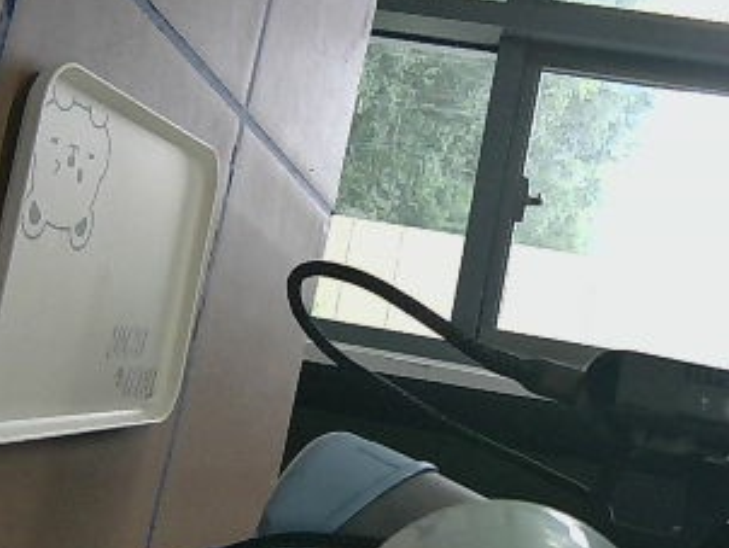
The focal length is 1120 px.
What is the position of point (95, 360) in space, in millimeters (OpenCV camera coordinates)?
(-183, 59, 779)

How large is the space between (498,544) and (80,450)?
67.7cm

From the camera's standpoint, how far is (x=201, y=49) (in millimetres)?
876

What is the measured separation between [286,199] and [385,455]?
29.44 inches

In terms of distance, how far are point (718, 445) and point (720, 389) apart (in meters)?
0.018

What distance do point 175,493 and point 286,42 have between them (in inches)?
17.18

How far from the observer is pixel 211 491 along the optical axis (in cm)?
109.1

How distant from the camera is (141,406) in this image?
2.873ft

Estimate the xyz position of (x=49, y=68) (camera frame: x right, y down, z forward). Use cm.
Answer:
(-17.9, -11.7, 65.0)

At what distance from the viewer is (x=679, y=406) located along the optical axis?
32.2 centimetres

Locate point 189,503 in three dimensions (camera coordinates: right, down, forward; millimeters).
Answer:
(-158, 208, 1031)

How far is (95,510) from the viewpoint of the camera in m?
0.825

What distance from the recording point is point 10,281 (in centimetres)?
64.7

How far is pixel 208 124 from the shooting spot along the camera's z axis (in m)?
0.920

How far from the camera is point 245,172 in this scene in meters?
1.030

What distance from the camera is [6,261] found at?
62.5 cm
